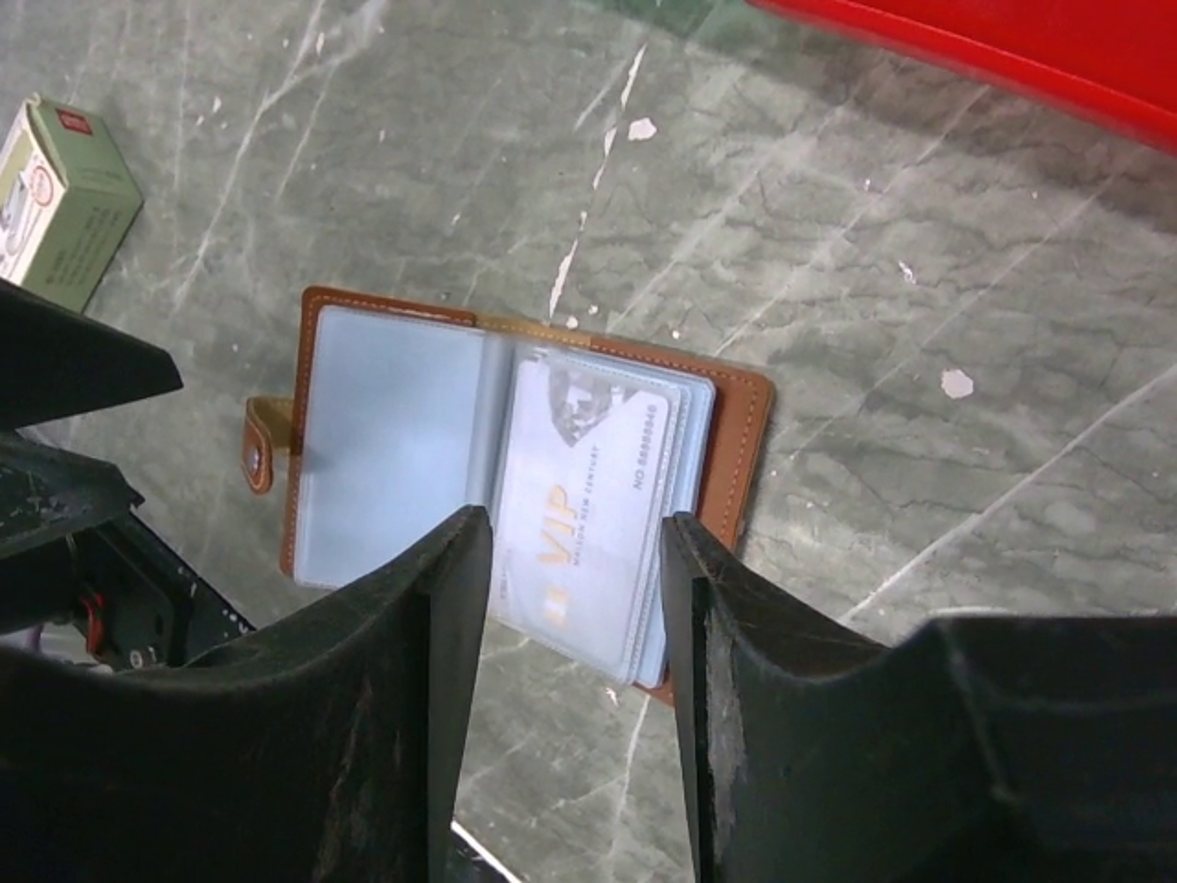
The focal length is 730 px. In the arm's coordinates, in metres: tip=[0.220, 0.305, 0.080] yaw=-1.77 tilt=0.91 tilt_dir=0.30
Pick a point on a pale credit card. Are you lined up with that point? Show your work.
Pale credit card: pixel (582, 486)
Going straight down, the gripper lands at: (707, 476)
Gap right in the image ≈ -0.041 m
Gap up in the image ≈ -0.006 m
Image right, in the arm's axes = (cos(yaw), sin(yaw)) = (cos(-1.77), sin(-1.77)) = (-0.198, -0.980)
Image up, in the arm's axes = (-sin(yaw), cos(yaw)) = (0.980, -0.198)
Move = gap right · image right + gap up · image up = -0.041 · (-0.198, -0.980) + (-0.006) · (0.980, -0.198) = (0.002, 0.041) m
Goal = tip + move = (0.220, 0.305) + (0.002, 0.041) = (0.222, 0.346) m
Distance to move = √(0.002² + 0.041²) = 0.041 m
Lined up (within 0.02 m)? 0.041 ≥ 0.02, so no
